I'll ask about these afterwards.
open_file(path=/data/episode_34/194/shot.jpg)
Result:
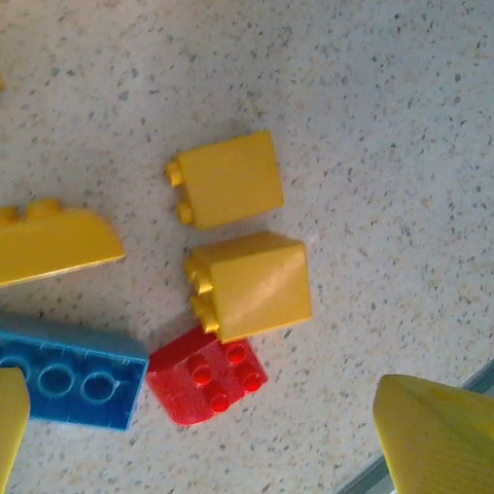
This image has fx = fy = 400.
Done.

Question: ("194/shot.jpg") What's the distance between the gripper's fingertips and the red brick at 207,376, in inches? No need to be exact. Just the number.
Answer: 3

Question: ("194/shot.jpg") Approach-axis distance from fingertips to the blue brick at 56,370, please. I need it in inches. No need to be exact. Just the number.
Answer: 2

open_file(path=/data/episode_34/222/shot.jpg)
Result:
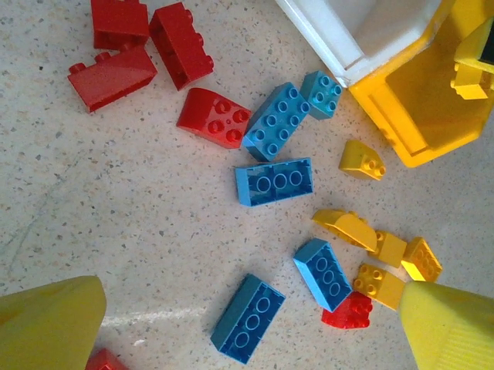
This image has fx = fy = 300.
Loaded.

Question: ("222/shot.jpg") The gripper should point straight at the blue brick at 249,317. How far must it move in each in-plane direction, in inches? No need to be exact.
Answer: 0 to the left / 5 down

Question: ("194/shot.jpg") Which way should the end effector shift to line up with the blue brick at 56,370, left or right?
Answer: left

